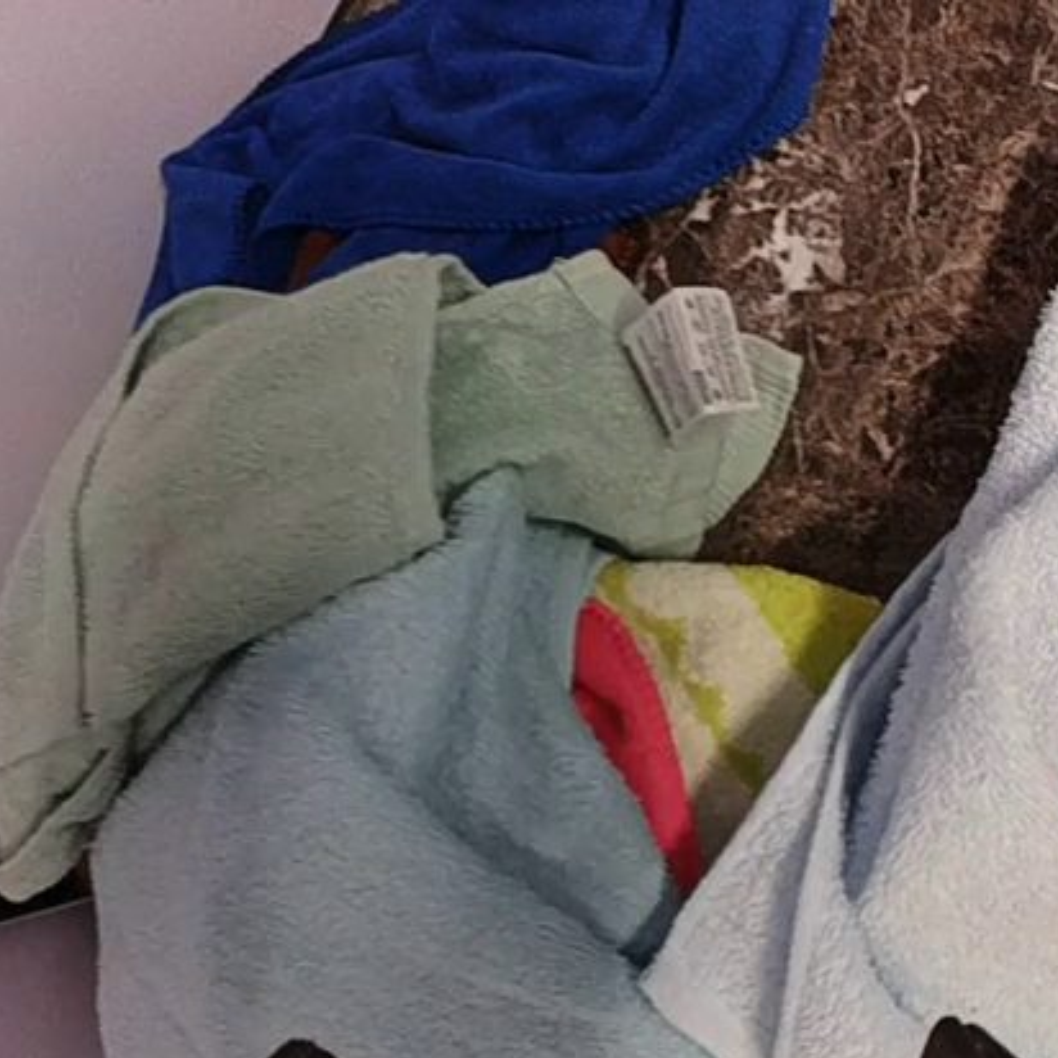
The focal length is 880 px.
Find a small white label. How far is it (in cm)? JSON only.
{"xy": [684, 345], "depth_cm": 18.5}
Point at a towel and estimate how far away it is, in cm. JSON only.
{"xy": [496, 134], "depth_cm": 24.1}
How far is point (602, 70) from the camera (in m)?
0.223
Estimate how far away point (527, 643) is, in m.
0.205
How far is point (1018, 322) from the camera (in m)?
0.214
